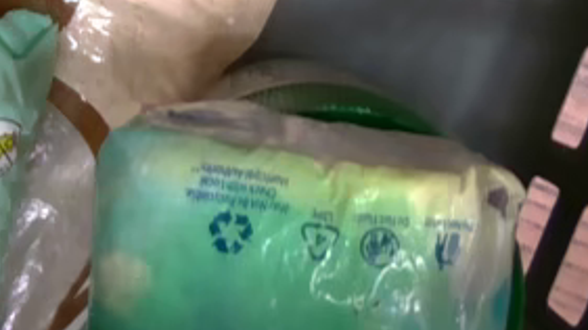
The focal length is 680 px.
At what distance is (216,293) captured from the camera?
0.078 metres

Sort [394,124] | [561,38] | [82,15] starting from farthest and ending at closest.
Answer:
[561,38] > [82,15] > [394,124]

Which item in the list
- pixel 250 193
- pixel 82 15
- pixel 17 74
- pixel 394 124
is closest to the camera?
pixel 250 193

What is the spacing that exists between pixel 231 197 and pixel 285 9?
11.2 centimetres

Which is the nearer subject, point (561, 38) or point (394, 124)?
point (394, 124)

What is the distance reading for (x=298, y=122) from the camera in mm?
93

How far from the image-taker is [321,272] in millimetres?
78

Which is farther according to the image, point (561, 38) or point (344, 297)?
point (561, 38)

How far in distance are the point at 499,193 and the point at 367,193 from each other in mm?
16

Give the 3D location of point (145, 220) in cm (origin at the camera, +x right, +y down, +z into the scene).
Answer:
(-1.7, 0.6, 7.8)

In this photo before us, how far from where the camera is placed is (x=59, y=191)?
16.8 cm

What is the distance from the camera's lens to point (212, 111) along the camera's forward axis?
0.089 metres

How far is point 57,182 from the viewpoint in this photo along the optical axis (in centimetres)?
16.7

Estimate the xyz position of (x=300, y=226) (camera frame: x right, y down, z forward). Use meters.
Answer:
(0.001, 0.007, 0.078)

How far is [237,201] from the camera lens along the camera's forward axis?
77 millimetres

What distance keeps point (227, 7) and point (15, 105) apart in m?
0.060

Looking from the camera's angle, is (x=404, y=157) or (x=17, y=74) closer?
(x=404, y=157)

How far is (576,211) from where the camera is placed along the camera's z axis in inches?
6.25

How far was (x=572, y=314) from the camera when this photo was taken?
151 mm

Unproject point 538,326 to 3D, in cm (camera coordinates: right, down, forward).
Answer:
(5.7, 3.8, 16.1)

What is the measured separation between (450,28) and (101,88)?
0.312ft

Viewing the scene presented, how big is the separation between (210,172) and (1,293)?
0.365ft
